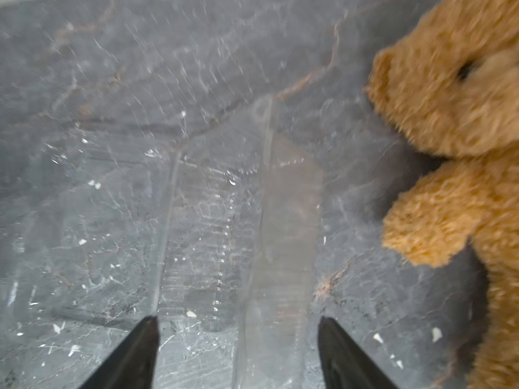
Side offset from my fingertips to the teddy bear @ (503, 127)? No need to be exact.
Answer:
6 in right or so.
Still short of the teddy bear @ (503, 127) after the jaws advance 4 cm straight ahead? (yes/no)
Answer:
Yes.
